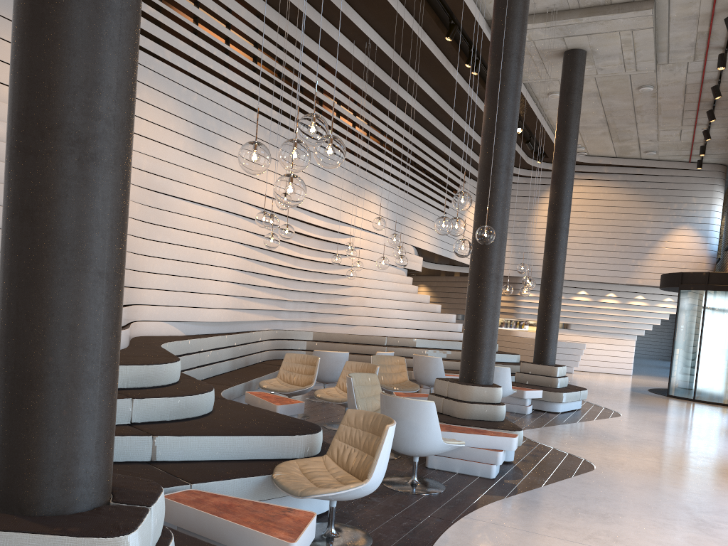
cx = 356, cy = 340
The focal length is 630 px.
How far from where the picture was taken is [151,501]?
216cm

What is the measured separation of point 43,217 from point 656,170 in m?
18.6

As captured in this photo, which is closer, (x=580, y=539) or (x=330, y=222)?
(x=580, y=539)

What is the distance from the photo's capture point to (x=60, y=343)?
193 centimetres

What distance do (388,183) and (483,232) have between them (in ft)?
24.3

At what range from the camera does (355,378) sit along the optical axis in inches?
250

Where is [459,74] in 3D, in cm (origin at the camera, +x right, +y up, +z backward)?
(193, 500, -1175)

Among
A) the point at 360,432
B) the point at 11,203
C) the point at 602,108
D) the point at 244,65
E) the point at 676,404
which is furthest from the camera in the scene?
the point at 602,108

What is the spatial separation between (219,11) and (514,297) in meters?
13.4

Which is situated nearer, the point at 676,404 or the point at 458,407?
the point at 458,407

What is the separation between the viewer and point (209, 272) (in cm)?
789

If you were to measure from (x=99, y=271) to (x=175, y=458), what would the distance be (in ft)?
7.13

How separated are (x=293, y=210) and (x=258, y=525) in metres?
7.19

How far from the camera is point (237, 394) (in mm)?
7628

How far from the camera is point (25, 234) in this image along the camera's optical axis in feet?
6.23

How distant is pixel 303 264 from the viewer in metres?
10.6

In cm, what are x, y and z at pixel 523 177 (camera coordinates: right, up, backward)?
(485, 475, -1823)

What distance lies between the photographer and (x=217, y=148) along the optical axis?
7.81m

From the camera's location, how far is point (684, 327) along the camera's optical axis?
1368cm

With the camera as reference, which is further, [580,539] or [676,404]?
[676,404]

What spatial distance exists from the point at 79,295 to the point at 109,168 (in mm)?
410

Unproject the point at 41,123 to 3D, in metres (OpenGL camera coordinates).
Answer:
(-0.94, 0.65, -1.87)

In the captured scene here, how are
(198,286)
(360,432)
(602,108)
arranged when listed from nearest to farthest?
(360,432), (198,286), (602,108)
